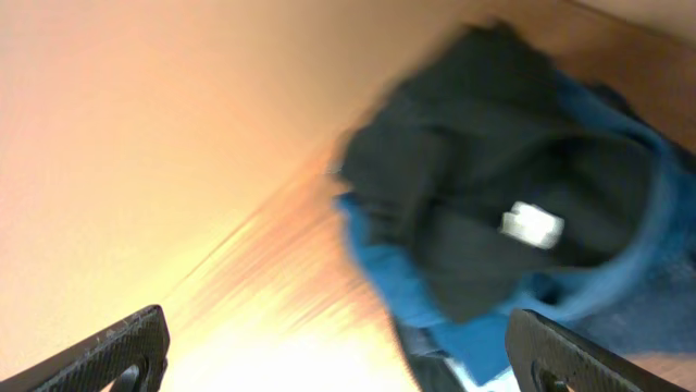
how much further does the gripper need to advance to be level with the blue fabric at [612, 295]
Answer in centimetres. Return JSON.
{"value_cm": 11.9}
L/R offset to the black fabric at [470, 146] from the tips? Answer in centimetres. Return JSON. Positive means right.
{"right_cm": 10.1}
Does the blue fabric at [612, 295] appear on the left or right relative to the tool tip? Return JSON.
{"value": "right"}
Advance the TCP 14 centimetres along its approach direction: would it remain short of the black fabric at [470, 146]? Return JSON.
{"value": true}
